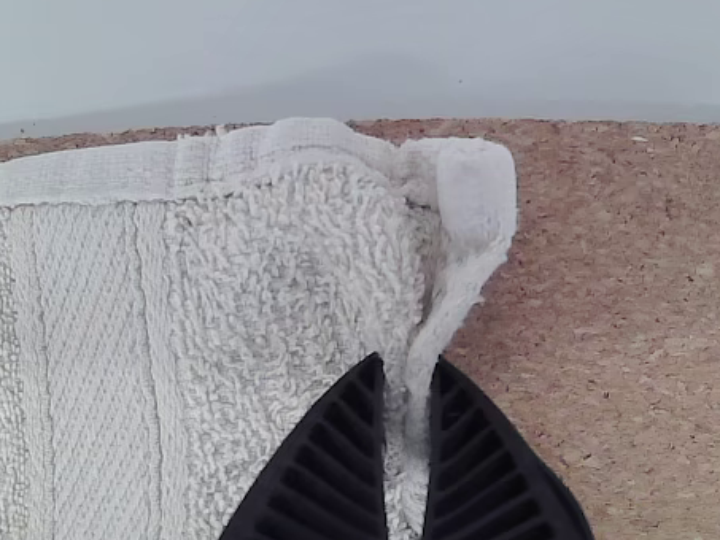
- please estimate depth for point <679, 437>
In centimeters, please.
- 12.4 centimeters.
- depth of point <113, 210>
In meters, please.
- 0.132 meters.
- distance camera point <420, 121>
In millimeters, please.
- 132 millimeters.
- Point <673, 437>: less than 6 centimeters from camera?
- No.
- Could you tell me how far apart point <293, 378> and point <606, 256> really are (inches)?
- 2.0 inches.
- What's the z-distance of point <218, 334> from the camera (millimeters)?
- 130 millimeters.
